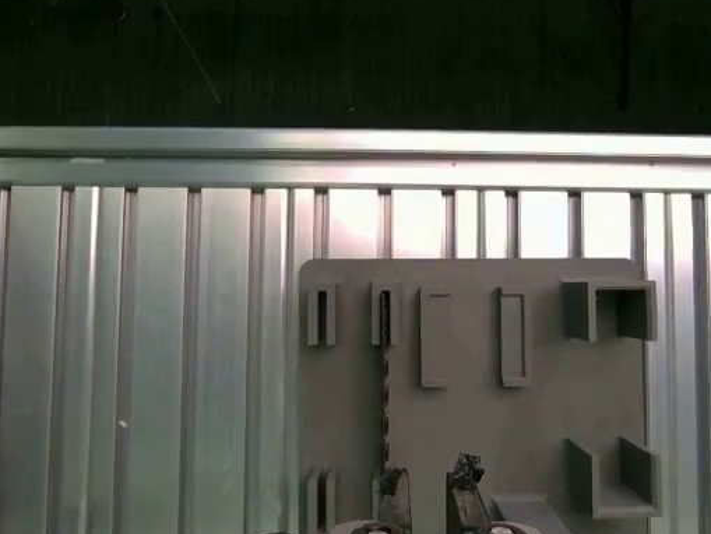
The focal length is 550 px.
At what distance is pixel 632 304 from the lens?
309mm

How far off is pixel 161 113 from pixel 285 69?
0.919 ft

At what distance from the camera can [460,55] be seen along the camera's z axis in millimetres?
1159

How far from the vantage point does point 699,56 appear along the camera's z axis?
1.137 metres

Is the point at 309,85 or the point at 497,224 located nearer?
the point at 497,224

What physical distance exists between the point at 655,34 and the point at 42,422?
1.306 meters

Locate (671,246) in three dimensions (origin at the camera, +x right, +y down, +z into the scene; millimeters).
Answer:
(199, -13, 334)

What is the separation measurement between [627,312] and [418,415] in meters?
0.138

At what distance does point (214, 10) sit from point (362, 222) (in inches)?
41.05

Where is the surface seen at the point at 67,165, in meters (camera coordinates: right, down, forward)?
(-0.180, -0.064, 0.355)

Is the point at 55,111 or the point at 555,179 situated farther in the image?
the point at 55,111

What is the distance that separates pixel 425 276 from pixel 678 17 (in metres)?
1.183

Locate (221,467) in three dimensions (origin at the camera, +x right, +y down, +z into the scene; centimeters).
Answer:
(-8.1, 12.2, 34.3)

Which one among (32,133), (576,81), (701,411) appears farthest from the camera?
(576,81)

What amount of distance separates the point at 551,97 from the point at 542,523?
3.402 feet

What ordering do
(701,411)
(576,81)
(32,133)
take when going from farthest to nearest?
(576,81)
(32,133)
(701,411)

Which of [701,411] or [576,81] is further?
[576,81]

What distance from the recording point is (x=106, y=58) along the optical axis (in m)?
1.201

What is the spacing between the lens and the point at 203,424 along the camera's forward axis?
34.4cm

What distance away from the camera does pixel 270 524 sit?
340 millimetres

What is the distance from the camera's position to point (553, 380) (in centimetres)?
32.8

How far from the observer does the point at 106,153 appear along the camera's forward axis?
1.164ft

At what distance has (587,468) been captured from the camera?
29.5cm
